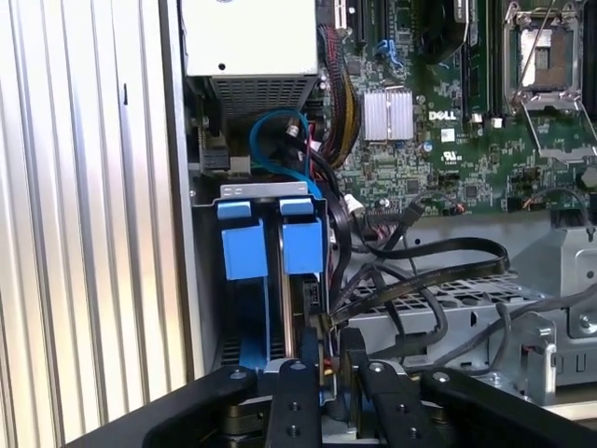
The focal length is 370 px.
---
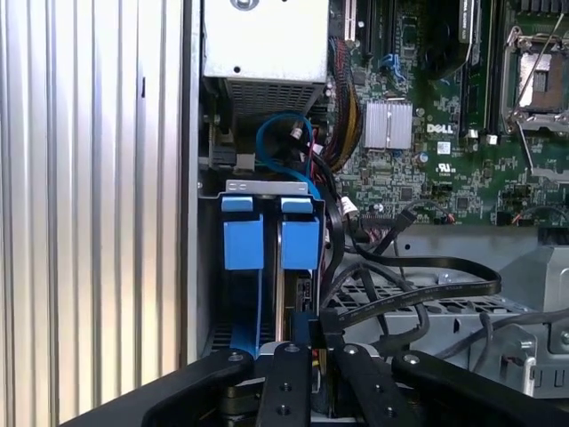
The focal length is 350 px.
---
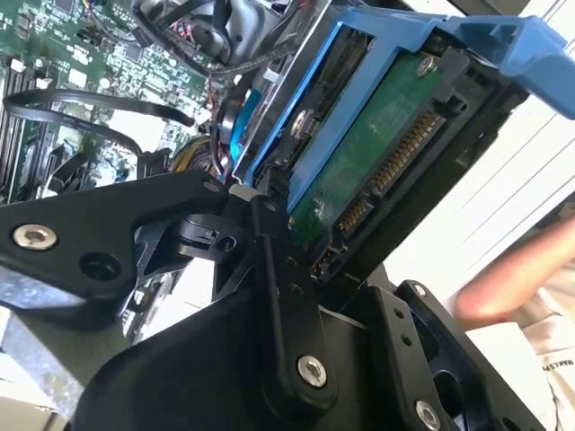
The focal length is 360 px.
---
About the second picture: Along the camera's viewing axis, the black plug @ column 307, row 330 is 0.153 meters out.
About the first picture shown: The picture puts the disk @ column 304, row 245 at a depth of 0.190 meters.
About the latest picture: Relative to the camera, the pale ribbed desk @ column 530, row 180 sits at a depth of 0.391 meters.
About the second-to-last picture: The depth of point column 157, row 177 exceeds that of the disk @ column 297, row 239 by 0.142 meters.
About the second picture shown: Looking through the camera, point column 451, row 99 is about 0.332 meters away.
